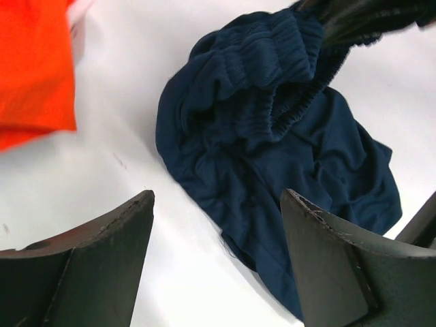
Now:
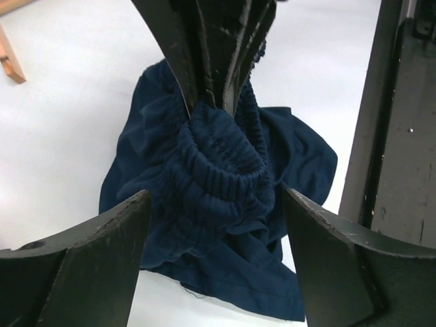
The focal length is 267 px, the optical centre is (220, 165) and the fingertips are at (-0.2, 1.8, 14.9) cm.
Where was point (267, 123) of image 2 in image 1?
[368, 149]
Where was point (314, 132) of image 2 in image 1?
[395, 187]
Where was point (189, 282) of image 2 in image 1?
[233, 236]
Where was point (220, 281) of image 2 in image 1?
[266, 250]
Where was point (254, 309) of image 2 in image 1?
[278, 294]
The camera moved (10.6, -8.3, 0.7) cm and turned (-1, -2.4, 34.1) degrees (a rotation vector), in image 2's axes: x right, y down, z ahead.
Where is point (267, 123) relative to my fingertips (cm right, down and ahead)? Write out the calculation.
In image 1: (368, 149)
Lens distortion: small
Without the rotation = (368, 149) rotated by (1, 2.4, -34.1) degrees = (346, 58)
Shift in x = 346 − 267 = 79 px
Pixels from centre = 346 − 220 = 126 px
Depth = (focal length × move right − pixels from centre × move ahead) / shift = (267 × 10.6 − 126 × 0.7) / 79 = (2830.2 − 88.2) / 79 = 2742 / 79 = 34.7 cm
Right of the camera = (x − centre x) × depth / focal length = (267 − 220) × 34.7 / 267 = 6.1 cm
Down from the camera = (y − centre y) × depth / focal length = (123 − 165) × 34.7 / 267 = -5.5 cm
From the fingertips = (right, down, depth) − fingertips = (6.1, -5.5, 34.7) − (-0.2, 1.8, 14.9) = (6.3, -7.3, 19.8) cm
Between the fingers? no
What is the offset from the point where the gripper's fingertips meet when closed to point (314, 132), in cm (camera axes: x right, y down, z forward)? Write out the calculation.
In image 1: (395, 187)
Lens distortion: small
Without the rotation = (395, 187) rotated by (1, 2.4, -34.1) degrees = (391, 75)
Shift in x = 391 − 314 = 77 px
Pixels from centre = 391 − 220 = 171 px
Depth = (focal length × move right − pixels from centre × move ahead) / shift = (267 × 10.6 − 171 × 0.7) / 77 = (2830.2 − 119.7) / 77 = 2710.5 / 77 = 35.2 cm
Right of the camera = (x − centre x) × depth / focal length = (314 − 220) × 35.2 / 267 = 12.4 cm
Down from the camera = (y − centre y) × depth / focal length = (132 − 165) × 35.2 / 267 = -4.4 cm
From the fingertips = (right, down, depth) − fingertips = (12.4, -4.4, 35.2) − (-0.2, 1.8, 14.9) = (12.6, -6.2, 20.3) cm
Between the fingers? no
